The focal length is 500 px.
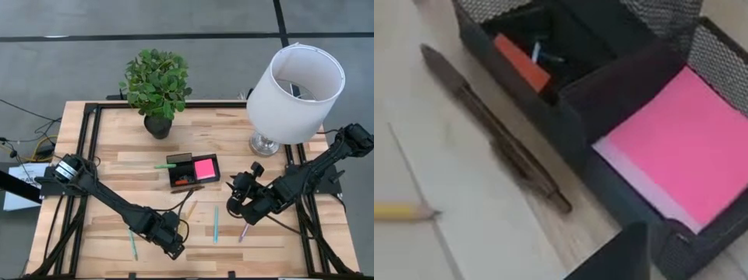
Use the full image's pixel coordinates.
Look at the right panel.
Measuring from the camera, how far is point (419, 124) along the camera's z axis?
0.30 meters

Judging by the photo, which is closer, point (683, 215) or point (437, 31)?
point (683, 215)

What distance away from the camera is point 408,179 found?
0.28 m

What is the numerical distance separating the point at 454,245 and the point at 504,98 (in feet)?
0.31

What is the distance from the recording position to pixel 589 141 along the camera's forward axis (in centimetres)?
28.0

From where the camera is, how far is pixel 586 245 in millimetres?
258

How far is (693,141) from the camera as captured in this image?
10.86 inches

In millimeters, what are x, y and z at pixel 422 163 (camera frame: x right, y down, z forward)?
(-73, 13, 286)

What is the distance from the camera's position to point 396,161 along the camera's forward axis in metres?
0.29

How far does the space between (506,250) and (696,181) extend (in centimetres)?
10.5

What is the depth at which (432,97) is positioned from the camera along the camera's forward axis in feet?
1.02

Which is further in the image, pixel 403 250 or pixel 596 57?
pixel 596 57

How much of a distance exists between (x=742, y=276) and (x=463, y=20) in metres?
0.22

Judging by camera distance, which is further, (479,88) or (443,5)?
(443,5)

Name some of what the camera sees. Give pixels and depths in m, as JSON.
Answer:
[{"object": "dark pen", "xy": [494, 124], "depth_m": 0.297}, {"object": "organizer", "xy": [626, 78], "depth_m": 0.271}]

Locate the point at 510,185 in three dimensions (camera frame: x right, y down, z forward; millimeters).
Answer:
(-25, 25, 278)

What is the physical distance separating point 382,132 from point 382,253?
7.1cm

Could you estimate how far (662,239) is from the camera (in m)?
0.24
